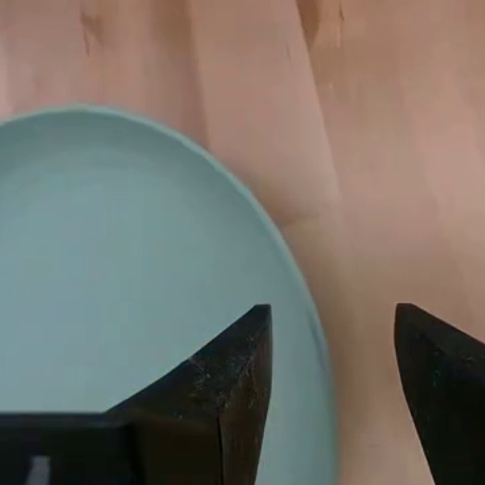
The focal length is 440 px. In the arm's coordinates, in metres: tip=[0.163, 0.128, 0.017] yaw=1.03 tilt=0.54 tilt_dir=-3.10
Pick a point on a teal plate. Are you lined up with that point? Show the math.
Teal plate: at (80, 248)
Going straight down, the gripper lands at: (365, 310)
Gap right in the image: about -0.115 m
Gap up in the image: about 0.022 m
Image right, in the arm's axes = (cos(yaw), sin(yaw)) = (cos(1.03), sin(1.03)) = (0.515, 0.857)
Image up, in the arm's axes = (-sin(yaw), cos(yaw)) = (-0.857, 0.515)
Move = gap right * image right + gap up * image up = -0.115 * (0.515, 0.857) + 0.022 * (-0.857, 0.515) = (-0.078, -0.087) m
New position = tip + move = (0.163, 0.128) + (-0.078, -0.087) = (0.085, 0.041) m
Distance to move = sqrt((-0.078)^2 + (-0.087)^2) = 0.117 m
Lined up (within 0.02 m)? 0.117 >= 0.02, so no
